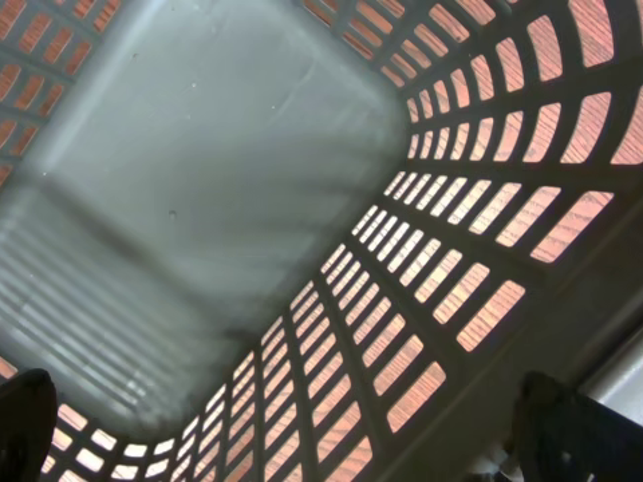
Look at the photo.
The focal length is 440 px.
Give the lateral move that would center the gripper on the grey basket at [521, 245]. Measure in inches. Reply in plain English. The TCP must translate sideways to align with the grey basket at [521, 245], by 3.3 inches right.
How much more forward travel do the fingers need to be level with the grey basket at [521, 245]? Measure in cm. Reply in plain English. The fingertips would draw level with the grey basket at [521, 245] after a forward move of 6.1 centimeters.
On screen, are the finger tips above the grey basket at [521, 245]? No.
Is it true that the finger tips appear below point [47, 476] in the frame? No.
